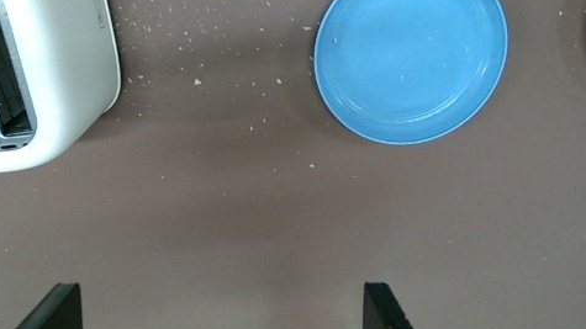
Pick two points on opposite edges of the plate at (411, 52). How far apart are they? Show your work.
Actual span ~ 19.6 cm
Opposite edges: (315, 49), (506, 49)
Apparent span = 506 - 315 = 191 px
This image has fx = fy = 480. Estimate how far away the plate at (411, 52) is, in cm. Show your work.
Distance from the camera = focal length * actual span / apparent span = 480 * 19.6 / 191 = 49.3 cm
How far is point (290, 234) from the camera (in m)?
0.591
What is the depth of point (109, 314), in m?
0.635
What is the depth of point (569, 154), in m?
0.553
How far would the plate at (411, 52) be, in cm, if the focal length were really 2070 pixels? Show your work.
Distance from the camera = focal length * actual span / apparent span = 2070 * 19.6 / 191 = 212.4 cm
